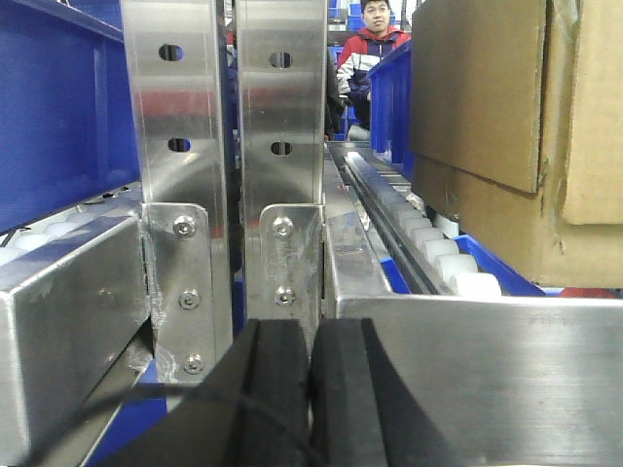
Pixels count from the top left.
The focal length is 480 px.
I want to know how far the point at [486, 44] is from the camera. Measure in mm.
The range from the camera to the point at [486, 44] is 318 mm.
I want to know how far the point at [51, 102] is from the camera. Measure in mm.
The range from the camera to the point at [51, 102] is 416 mm.
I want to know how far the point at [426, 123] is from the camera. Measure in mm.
The range from the camera to the point at [426, 123] is 495 mm.
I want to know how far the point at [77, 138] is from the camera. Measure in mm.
The range from the camera to the point at [77, 138] is 464 mm.
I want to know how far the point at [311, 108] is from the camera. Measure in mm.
The range from the camera to the point at [311, 108] is 260 mm.
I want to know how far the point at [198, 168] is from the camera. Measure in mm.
The range from the camera to the point at [198, 168] is 264 mm.
